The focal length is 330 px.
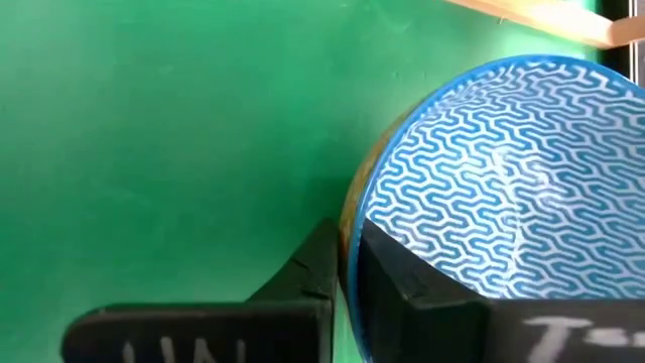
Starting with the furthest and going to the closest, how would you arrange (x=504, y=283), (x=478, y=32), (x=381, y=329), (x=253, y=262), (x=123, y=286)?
1. (x=478, y=32)
2. (x=504, y=283)
3. (x=253, y=262)
4. (x=123, y=286)
5. (x=381, y=329)

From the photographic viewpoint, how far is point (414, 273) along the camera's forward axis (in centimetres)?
6.8

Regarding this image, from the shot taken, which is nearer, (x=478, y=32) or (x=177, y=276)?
(x=177, y=276)

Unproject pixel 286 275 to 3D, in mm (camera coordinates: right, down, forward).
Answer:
(-7, 19, 68)

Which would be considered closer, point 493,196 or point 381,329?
point 381,329

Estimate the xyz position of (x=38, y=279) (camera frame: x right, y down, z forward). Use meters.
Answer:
(-0.074, 0.025, 0.085)

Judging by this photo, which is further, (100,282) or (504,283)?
(504,283)

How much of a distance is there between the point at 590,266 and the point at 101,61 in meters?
0.192

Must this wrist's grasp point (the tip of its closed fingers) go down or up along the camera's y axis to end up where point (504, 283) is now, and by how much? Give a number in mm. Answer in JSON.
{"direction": "down", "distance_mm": 24}

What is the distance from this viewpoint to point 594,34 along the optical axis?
0.238 meters

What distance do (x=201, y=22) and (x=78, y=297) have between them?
0.089 m

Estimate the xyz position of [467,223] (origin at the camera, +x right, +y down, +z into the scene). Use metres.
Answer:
(0.061, 0.017, 0.138)

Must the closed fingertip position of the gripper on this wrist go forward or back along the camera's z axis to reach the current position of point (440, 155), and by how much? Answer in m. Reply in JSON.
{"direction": "forward", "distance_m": 0.022}

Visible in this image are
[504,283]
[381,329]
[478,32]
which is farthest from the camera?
[478,32]

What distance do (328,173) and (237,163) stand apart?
0.037 meters

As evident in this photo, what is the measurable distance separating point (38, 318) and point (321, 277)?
0.253 ft

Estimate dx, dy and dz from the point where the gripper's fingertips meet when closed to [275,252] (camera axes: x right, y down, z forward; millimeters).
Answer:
(-27, 7, 11)

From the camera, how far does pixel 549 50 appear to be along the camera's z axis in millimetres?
221

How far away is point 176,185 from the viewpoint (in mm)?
103

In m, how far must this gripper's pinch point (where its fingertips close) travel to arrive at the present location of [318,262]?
0.037

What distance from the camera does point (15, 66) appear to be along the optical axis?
0.083 m

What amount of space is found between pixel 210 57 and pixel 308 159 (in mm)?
49

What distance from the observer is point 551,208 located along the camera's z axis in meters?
0.140

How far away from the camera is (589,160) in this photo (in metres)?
0.134

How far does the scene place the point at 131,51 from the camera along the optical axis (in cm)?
9.6

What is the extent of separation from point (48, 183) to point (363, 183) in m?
0.085

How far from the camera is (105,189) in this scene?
9.3 cm
